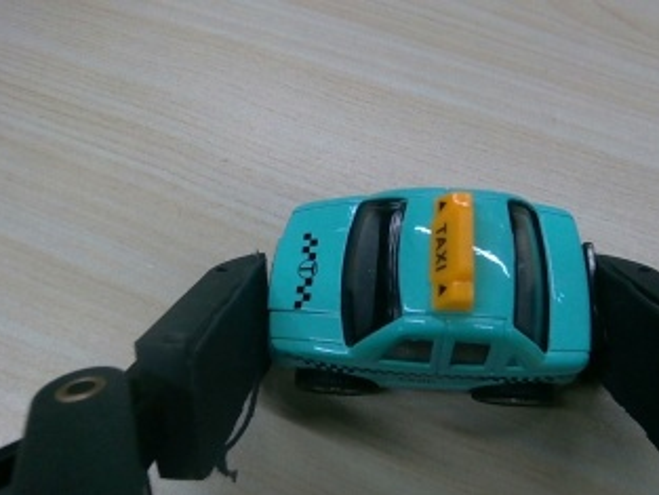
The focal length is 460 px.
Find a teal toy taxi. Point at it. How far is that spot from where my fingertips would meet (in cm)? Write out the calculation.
Where the fingertips would meet: pixel (422, 279), depth: about 11.2 cm
Teal toy taxi: pixel (428, 291), depth: about 7.0 cm
Ahead = object depth - fingertip depth = 7.0 - 11.2 = -4.2 cm
Right of the fingertips: about -0.2 cm
Down from the fingertips: about 0.0 cm
Distance = sqrt(ahead^2 + right^2 + down^2) = sqrt((-4.2)^2 + (-0.2)^2 + 0.0^2) = 4.2 cm
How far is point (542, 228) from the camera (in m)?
0.080
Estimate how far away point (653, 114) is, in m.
0.131
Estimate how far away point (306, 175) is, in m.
0.123
